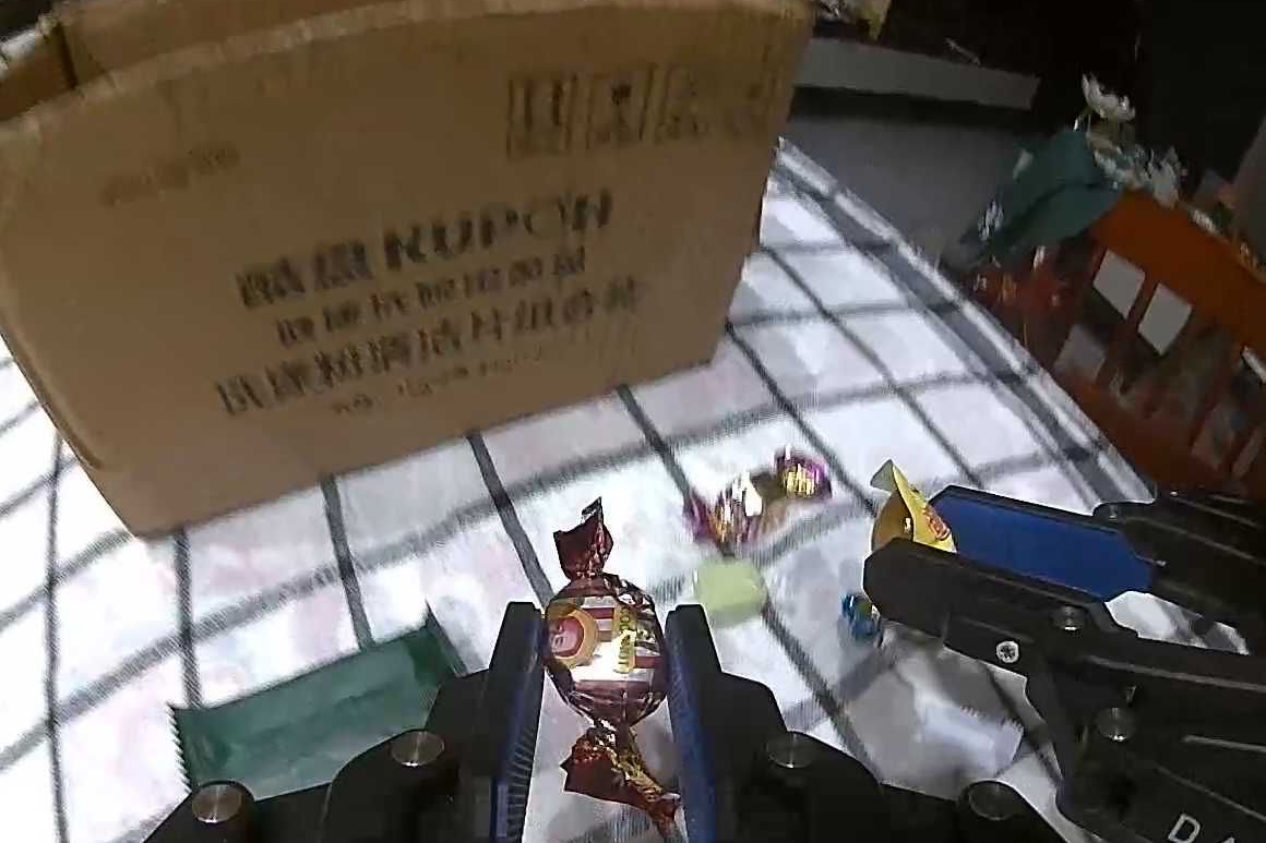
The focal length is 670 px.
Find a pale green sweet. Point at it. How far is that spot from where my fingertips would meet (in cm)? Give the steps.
Where the fingertips would meet: at (602, 629), depth ≈ 13.1 cm
Pale green sweet: at (729, 592), depth ≈ 19.9 cm
Forward = object depth - fingertip depth = 19.9 - 13.1 = 6.8 cm
Right of the fingertips ≈ 3.9 cm
Down from the fingertips ≈ 0.7 cm
Total distance = √(forward² + right² + down²) = √(6.8² + 3.9² + 0.7²) = 7.9 cm
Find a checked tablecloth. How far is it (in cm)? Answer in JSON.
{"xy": [67, 587], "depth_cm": 17.8}
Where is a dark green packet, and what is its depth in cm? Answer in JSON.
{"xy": [307, 723], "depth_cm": 15.8}
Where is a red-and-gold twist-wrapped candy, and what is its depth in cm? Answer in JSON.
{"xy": [607, 663], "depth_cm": 11.1}
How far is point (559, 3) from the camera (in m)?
0.125
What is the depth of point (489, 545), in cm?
21.2
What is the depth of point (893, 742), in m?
0.181
